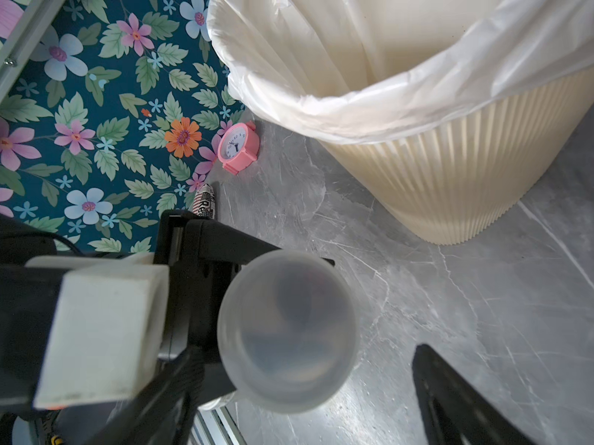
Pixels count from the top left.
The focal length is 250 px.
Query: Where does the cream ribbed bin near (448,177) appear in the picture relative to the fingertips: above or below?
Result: Above.
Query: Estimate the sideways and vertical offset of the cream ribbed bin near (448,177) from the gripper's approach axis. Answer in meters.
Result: Right by 0.091 meters and up by 0.039 meters.
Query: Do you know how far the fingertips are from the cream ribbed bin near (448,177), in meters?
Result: 0.133 meters.
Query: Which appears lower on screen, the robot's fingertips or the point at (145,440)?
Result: The point at (145,440).
